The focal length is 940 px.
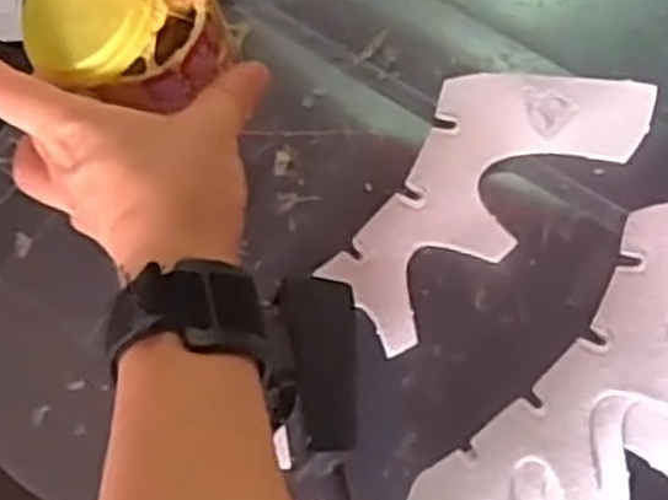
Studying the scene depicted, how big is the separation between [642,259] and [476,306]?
0.236 feet

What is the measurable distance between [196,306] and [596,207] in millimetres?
181

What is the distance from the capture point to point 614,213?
0.393 m

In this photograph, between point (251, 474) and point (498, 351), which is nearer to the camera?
point (251, 474)

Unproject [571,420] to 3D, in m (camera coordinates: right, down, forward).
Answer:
(0.092, 0.066, 0.360)

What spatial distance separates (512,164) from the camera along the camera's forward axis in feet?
1.345

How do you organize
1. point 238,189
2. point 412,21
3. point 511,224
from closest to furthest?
point 238,189, point 511,224, point 412,21

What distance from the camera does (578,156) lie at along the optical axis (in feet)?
1.313

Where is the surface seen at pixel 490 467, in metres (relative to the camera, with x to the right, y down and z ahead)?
(0.060, 0.083, 0.362)

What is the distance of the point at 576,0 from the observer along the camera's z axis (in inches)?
17.09

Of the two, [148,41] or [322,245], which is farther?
[322,245]

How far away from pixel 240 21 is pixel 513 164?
6.02 inches

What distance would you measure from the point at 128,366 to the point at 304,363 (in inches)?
2.70

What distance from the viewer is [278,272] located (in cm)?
41.6

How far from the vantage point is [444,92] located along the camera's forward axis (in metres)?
0.423

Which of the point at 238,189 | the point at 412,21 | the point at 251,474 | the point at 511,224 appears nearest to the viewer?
the point at 251,474

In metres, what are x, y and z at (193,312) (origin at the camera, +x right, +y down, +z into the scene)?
(-0.043, 0.020, 0.311)

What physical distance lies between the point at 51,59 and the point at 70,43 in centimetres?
1.0

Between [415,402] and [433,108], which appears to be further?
[433,108]

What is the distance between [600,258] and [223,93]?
17.0cm

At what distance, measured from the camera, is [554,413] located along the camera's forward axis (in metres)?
0.364

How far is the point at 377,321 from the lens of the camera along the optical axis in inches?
15.54

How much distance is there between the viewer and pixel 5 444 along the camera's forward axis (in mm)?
406
